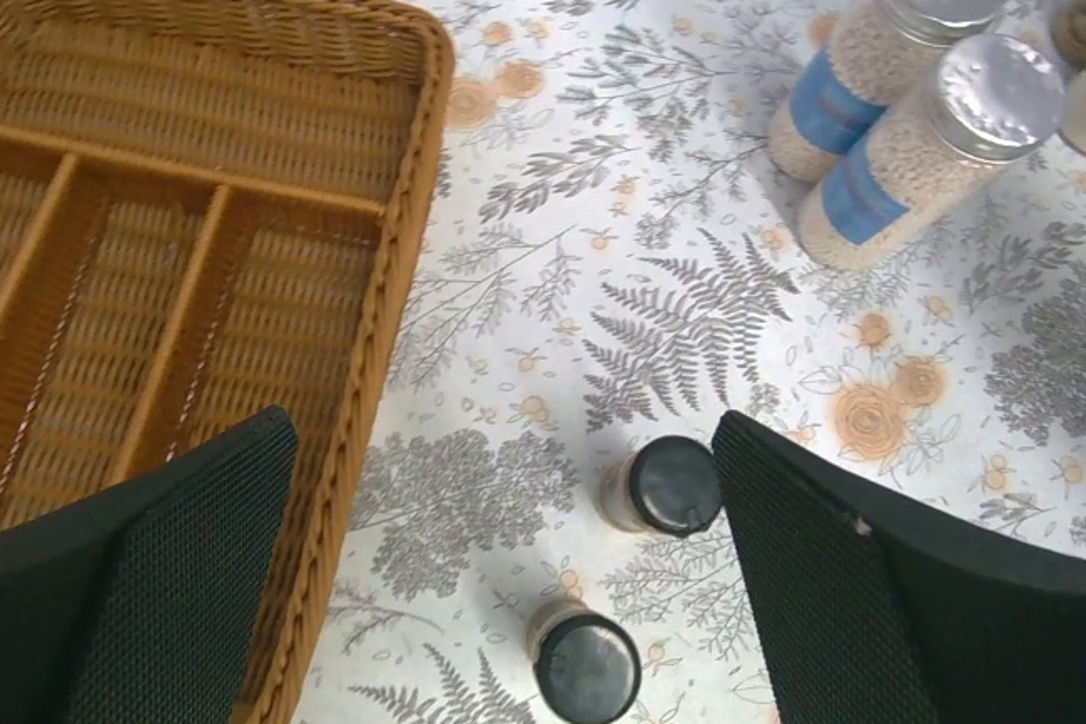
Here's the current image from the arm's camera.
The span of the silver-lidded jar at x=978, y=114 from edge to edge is 5.3 centimeters.
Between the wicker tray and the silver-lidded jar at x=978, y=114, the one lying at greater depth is the wicker tray.
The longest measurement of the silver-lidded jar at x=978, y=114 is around 15.2 centimeters.
